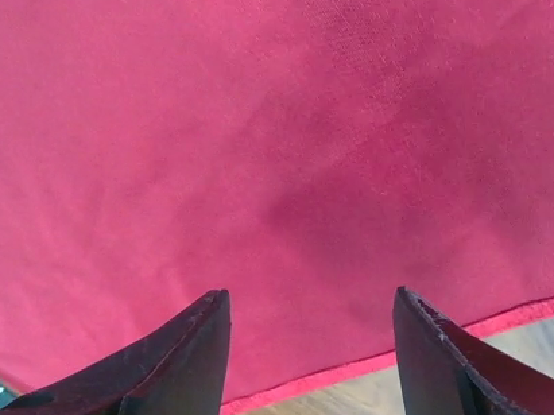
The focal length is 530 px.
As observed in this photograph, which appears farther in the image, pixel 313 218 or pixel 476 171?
pixel 313 218

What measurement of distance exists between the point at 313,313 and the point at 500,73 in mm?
105

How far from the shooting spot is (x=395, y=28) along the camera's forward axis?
0.134 m

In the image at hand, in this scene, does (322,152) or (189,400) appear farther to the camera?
(322,152)

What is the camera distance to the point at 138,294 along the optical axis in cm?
21.2

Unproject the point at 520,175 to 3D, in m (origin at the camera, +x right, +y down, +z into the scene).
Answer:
(0.069, -0.009, 0.145)

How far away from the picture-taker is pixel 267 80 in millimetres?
151

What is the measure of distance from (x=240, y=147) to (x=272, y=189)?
17 millimetres

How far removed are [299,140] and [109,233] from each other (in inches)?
3.31

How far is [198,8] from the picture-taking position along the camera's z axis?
0.145m

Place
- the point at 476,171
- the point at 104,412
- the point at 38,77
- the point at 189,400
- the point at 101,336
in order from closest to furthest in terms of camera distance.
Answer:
1. the point at 104,412
2. the point at 189,400
3. the point at 476,171
4. the point at 38,77
5. the point at 101,336

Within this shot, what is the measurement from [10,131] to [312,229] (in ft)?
0.348

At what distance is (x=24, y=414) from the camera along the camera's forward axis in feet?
0.207

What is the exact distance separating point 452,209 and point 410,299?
38 millimetres

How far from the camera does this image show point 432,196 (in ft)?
0.511

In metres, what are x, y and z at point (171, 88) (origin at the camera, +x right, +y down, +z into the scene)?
(-0.030, -0.035, 0.160)

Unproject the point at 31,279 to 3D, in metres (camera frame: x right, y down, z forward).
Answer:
(-0.101, 0.030, 0.224)

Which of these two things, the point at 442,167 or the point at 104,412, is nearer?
the point at 104,412

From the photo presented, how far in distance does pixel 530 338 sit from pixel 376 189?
7.8 centimetres

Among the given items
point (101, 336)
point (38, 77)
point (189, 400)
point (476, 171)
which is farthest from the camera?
point (101, 336)

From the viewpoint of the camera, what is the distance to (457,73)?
135mm

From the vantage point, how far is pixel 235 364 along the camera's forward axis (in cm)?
22.1

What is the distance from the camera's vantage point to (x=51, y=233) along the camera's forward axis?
20.6 cm
